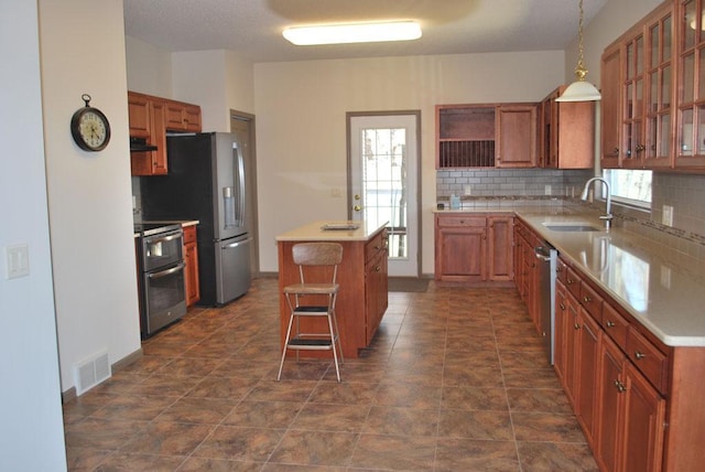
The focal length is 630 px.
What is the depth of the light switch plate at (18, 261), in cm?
226.6
